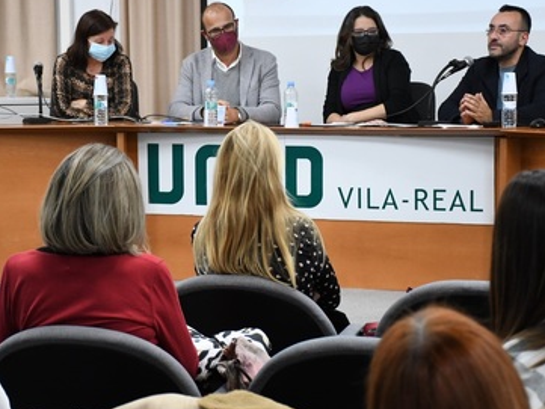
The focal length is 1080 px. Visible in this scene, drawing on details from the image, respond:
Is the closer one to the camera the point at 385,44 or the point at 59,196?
the point at 59,196

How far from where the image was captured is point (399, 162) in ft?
15.1

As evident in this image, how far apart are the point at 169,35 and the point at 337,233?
8.32 ft

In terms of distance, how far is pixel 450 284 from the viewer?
2349 millimetres

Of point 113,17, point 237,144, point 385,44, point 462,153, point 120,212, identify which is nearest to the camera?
point 120,212

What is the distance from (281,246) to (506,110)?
2.25 metres

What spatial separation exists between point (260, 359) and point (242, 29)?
4823mm

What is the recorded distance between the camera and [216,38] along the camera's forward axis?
5.55 m

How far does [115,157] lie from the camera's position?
2328 mm

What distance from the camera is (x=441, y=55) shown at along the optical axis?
6.39 m

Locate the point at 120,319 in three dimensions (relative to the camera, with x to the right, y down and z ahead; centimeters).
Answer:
(-31, 23, 218)

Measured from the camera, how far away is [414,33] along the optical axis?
6.42 m

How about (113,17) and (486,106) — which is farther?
(113,17)

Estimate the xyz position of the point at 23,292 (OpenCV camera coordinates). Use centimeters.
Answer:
(-52, 18, 225)

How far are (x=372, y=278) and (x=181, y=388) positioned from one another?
3.04 m

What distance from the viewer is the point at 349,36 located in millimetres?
5497

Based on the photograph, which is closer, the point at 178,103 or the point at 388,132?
the point at 388,132

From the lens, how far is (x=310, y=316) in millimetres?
2359

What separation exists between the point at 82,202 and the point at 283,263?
27.1 inches

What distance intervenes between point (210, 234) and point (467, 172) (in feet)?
6.83

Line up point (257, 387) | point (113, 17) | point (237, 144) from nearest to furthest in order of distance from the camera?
point (257, 387), point (237, 144), point (113, 17)

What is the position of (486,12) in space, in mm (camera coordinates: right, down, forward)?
(1240, -1109, 6284)

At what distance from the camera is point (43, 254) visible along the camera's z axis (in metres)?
2.27
